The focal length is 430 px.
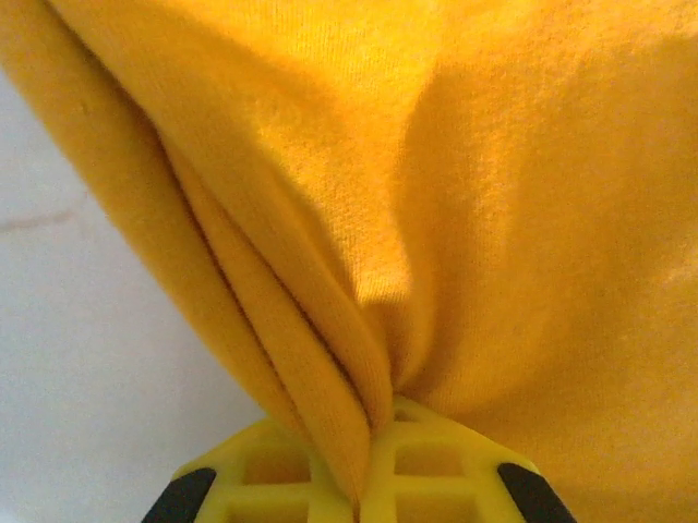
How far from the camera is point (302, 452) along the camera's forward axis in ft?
0.23

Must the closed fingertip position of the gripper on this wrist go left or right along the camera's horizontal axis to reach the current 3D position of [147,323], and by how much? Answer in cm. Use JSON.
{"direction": "left", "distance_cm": 4.1}

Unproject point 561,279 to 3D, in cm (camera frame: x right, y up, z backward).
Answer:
(4.6, -0.4, -9.2)

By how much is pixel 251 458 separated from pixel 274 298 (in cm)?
2.5

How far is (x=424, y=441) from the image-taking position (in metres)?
0.07

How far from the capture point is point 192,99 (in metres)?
0.07

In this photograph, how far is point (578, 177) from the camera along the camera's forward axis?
0.09 m

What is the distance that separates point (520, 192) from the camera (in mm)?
86

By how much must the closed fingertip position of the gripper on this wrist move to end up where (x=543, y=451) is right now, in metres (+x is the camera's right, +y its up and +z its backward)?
(0.041, -0.007, -0.001)

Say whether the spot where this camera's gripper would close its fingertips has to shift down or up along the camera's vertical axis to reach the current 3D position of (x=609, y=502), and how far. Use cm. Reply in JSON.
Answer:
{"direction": "down", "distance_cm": 2.1}

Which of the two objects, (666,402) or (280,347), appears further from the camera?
(666,402)

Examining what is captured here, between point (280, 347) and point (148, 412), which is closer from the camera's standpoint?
point (280, 347)

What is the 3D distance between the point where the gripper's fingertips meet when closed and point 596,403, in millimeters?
53

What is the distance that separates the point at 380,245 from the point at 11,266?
0.07 m

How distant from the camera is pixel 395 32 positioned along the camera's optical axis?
8.0cm

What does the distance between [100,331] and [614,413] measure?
10.9 cm

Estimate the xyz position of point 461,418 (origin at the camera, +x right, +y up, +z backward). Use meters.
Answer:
(0.024, -0.034, -0.091)

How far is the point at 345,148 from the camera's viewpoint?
8.1cm

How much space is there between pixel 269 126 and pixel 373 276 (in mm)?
33

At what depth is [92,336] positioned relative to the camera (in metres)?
0.08

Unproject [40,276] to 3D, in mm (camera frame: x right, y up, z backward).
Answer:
(-58, -3, -80)

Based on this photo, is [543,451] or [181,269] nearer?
[181,269]

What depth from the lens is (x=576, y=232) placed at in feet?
0.30

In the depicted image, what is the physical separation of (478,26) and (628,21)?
3.0 centimetres
